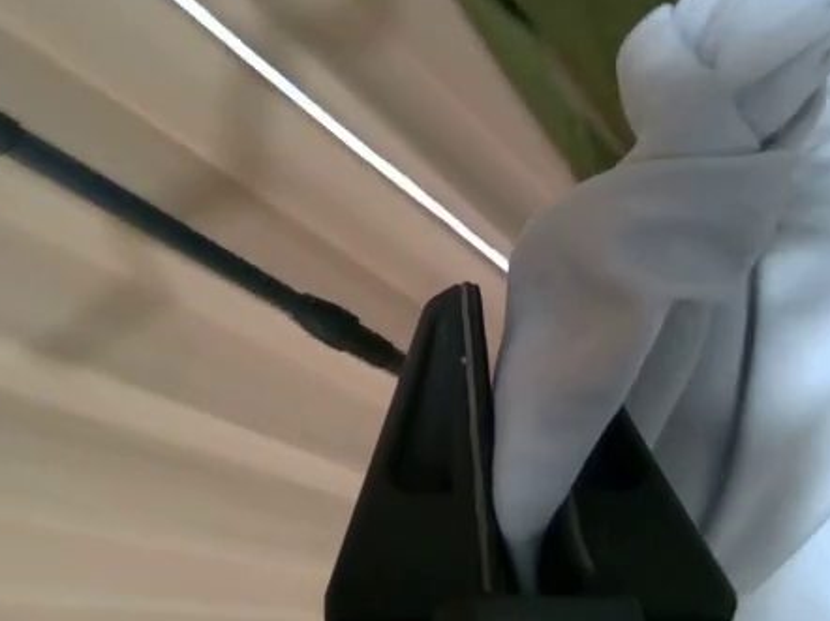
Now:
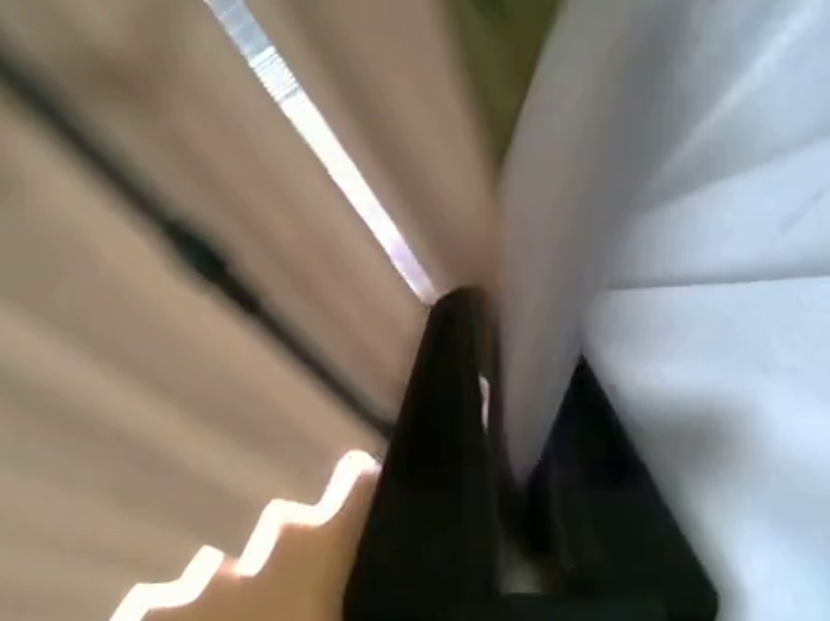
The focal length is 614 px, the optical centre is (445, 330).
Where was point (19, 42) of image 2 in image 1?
[143, 183]
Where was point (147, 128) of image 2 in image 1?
[255, 222]
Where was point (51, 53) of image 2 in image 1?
[168, 184]
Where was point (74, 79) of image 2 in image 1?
[189, 200]
